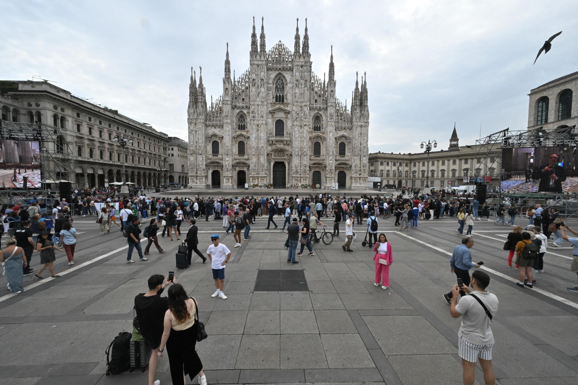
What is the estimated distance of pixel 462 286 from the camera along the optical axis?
3.10 meters

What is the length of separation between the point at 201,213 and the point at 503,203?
24022 millimetres

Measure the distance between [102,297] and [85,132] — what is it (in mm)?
43994

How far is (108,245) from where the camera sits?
422 inches

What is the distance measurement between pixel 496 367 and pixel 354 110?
4032cm

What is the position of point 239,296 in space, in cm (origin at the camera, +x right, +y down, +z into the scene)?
(-119, 250, 596)

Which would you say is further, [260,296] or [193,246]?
[193,246]

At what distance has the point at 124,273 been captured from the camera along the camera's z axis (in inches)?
297

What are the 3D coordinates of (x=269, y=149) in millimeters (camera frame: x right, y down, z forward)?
(-3150, -6964, 40469)

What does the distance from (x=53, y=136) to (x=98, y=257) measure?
35226mm

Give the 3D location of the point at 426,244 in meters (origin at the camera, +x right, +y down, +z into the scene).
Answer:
(6.12, 2.31, 11.06)

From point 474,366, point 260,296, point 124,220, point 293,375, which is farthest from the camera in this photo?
point 124,220

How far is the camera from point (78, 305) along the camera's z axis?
5570mm

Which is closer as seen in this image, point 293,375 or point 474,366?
point 474,366

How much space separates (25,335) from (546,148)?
34087 mm

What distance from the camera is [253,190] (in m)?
34.9

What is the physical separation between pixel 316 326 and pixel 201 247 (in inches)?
272

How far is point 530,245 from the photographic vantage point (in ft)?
20.3

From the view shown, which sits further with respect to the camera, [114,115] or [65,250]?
[114,115]

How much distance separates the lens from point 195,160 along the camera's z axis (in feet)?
130

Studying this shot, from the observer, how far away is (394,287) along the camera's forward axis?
21.3 feet

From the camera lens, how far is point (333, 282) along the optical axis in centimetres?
677

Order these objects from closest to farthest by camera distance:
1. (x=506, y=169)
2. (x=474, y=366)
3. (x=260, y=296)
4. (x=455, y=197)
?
(x=474, y=366), (x=260, y=296), (x=506, y=169), (x=455, y=197)
